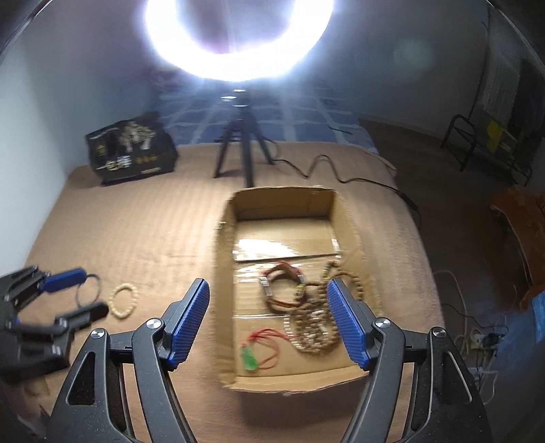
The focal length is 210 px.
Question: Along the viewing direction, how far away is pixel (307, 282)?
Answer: The camera is 25.6 cm from pixel (307, 282).

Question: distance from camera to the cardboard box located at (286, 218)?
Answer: Looks like 34.5 cm.

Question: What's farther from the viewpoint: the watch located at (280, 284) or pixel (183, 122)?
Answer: Pixel (183, 122) is further.

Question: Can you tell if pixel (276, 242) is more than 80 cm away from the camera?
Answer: No

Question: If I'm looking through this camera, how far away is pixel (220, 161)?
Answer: I'd say 40.1 cm.

